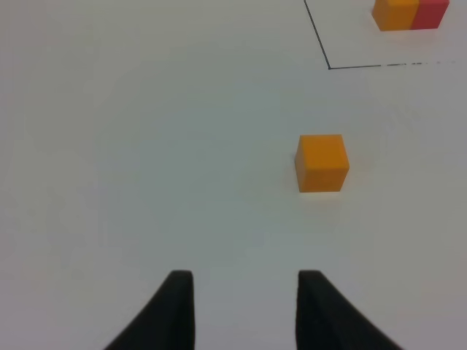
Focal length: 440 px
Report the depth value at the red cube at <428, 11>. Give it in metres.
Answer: Approximately 0.545m.
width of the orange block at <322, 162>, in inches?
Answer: About 1.9in, judging by the image.
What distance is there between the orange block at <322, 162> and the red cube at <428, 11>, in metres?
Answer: It's about 0.302m.
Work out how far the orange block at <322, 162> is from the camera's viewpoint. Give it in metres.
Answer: I'd estimate 0.375m.
